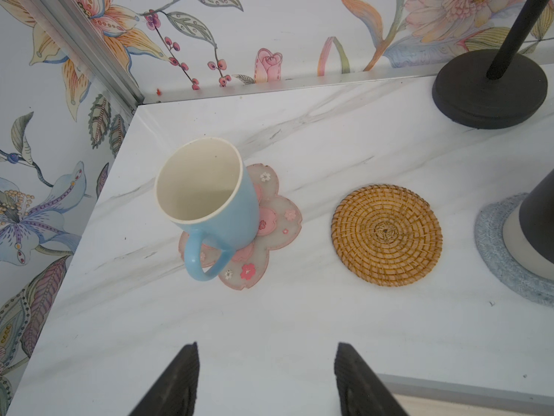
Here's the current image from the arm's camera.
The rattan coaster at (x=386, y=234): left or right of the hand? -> Right
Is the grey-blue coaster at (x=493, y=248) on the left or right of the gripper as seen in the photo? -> Right
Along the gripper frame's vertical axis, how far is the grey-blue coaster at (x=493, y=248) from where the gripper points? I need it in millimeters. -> Down: 43 millimeters
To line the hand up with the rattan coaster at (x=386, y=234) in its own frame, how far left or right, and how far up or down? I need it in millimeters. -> Right: 129 millimeters / down: 46 millimeters
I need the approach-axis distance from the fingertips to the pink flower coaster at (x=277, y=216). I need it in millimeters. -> 211 millimeters
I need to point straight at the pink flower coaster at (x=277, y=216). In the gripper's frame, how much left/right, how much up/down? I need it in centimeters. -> Right: 1.5 centimeters / down: 4.8 centimeters
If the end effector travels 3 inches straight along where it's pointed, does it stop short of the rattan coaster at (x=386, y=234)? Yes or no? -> Yes
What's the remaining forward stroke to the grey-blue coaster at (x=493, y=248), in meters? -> 0.135 meters
